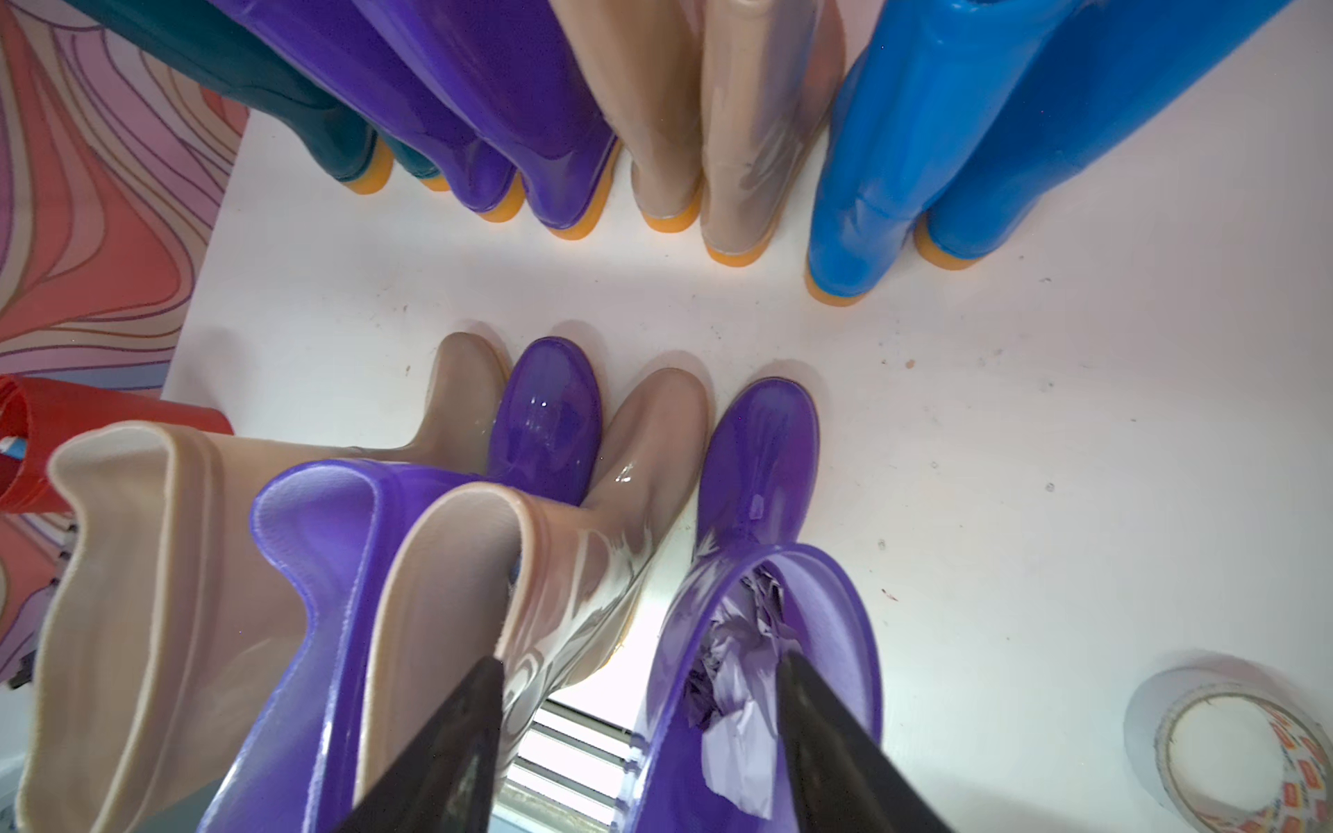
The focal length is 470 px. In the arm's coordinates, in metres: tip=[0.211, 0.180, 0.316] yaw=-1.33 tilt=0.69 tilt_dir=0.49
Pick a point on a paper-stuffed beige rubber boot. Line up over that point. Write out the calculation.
Paper-stuffed beige rubber boot: at (173, 632)
Spot straight below the gripper: (673, 636)
Gap right in the image ≈ -0.189 m
Gap up in the image ≈ -0.009 m
Image right, in the arm's axes = (cos(yaw), sin(yaw)) = (cos(-1.33), sin(-1.33)) = (0.238, -0.971)
Image up, in the arm's axes = (-sin(yaw), cos(yaw)) = (0.971, 0.238)
Move = gap right × image right + gap up × image up = -0.189 × (0.238, -0.971) + (-0.009) × (0.971, 0.238) = (-0.054, 0.181) m
New position = tip + move = (0.211, 0.180) + (-0.054, 0.181) = (0.157, 0.361) m
Length of the move = √((-0.054)² + 0.181²) = 0.189 m
Lined up already (within 0.02 m)? 0.189 ≥ 0.02, so no
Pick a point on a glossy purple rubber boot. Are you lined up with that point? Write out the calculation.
Glossy purple rubber boot: at (316, 32)
Spot straight below the gripper: (673, 636)
Gap right in the image ≈ -0.201 m
Gap up in the image ≈ 0.274 m
Image right, in the arm's axes = (cos(yaw), sin(yaw)) = (cos(-1.33), sin(-1.33)) = (0.238, -0.971)
Image up, in the arm's axes = (-sin(yaw), cos(yaw)) = (0.971, 0.238)
Move = gap right × image right + gap up × image up = -0.201 × (0.238, -0.971) + 0.274 × (0.971, 0.238) = (0.218, 0.260) m
New position = tip + move = (0.211, 0.180) + (0.218, 0.260) = (0.429, 0.440) m
Length of the move = √(0.218² + 0.260²) = 0.339 m
Lined up (within 0.02 m)? 0.339 ≥ 0.02, so no
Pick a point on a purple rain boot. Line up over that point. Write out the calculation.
Purple rain boot: at (488, 53)
Spot straight below the gripper: (673, 636)
Gap right in the image ≈ -0.113 m
Gap up in the image ≈ 0.273 m
Image right, in the arm's axes = (cos(yaw), sin(yaw)) = (cos(-1.33), sin(-1.33)) = (0.238, -0.971)
Image up, in the arm's axes = (-sin(yaw), cos(yaw)) = (0.971, 0.238)
Move = gap right × image right + gap up × image up = -0.113 × (0.238, -0.971) + 0.273 × (0.971, 0.238) = (0.238, 0.175) m
New position = tip + move = (0.211, 0.180) + (0.238, 0.175) = (0.449, 0.355) m
Length of the move = √(0.238² + 0.175²) = 0.295 m
Lined up already (within 0.02 m)? 0.295 ≥ 0.02, so no
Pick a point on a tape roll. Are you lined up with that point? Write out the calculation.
Tape roll: at (1182, 689)
Spot straight below the gripper: (673, 636)
Gap right in the image ≈ 0.293 m
Gap up in the image ≈ -0.067 m
Image right, in the arm's axes = (cos(yaw), sin(yaw)) = (cos(-1.33), sin(-1.33)) = (0.238, -0.971)
Image up, in the arm's axes = (-sin(yaw), cos(yaw)) = (0.971, 0.238)
Move = gap right × image right + gap up × image up = 0.293 × (0.238, -0.971) + (-0.067) × (0.971, 0.238) = (0.005, -0.300) m
New position = tip + move = (0.211, 0.180) + (0.005, -0.300) = (0.216, -0.120) m
Length of the move = √(0.005² + (-0.300)²) = 0.300 m
Lined up (within 0.02 m)? 0.300 ≥ 0.02, so no
